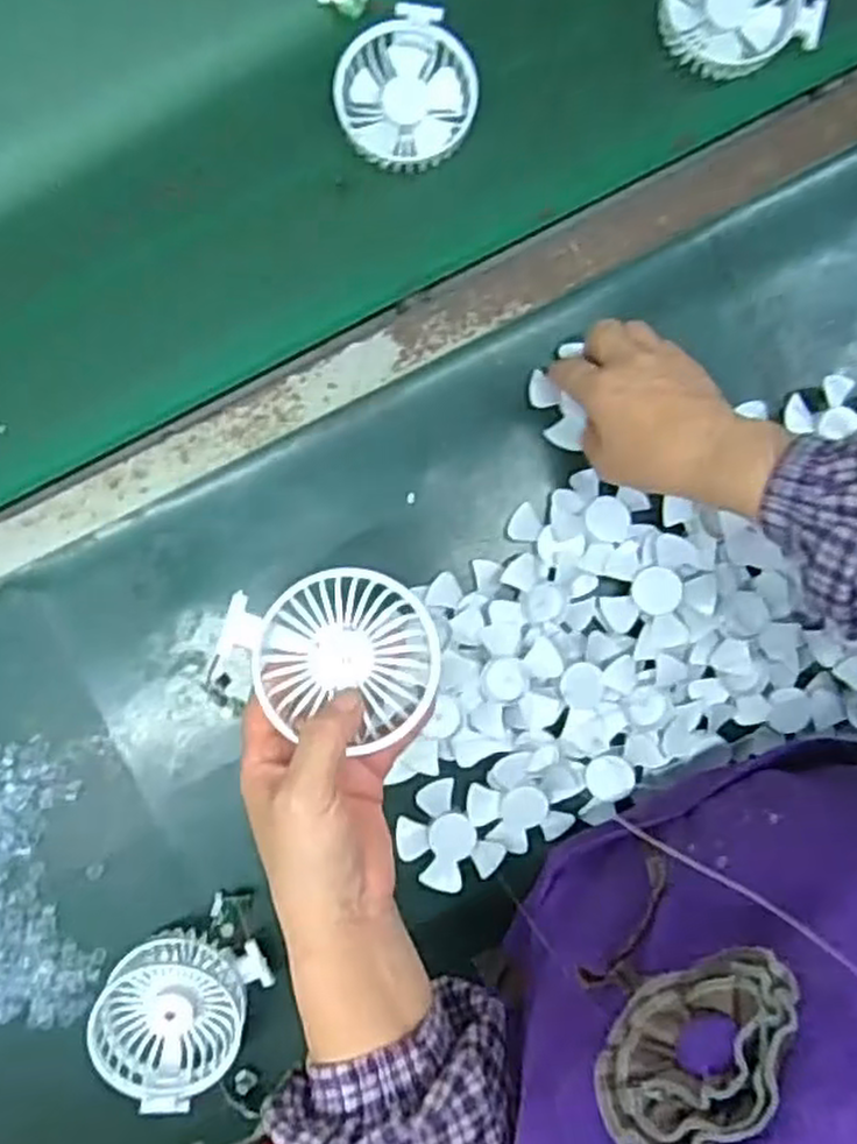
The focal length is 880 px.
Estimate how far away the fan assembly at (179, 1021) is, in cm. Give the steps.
Edges: (252, 938), (164, 1115)
Physical span ≈ 12.6 cm
Apparent span = √((252 - 164)² + (1115 - 938)²) = 198 px
Distance from the camera = focal length · physical span / apparent span = 880 · 12.6 / 198 = 56.0 cm
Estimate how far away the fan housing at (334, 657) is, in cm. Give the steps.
Edges: (209, 669), (440, 669)
Physical span ≈ 11.5 cm
Apparent span = 440 - 209 = 231 px
Distance from the camera = focal length · physical span / apparent span = 880 · 11.5 / 231 = 43.8 cm
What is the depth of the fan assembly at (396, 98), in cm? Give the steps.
Edges: (405, 2), (405, 173)
Physical span ≈ 11.3 cm
Apparent span = 173 - 2 = 171 px
Distance from the camera = focal length · physical span / apparent span = 880 · 11.3 / 171 = 58.2 cm
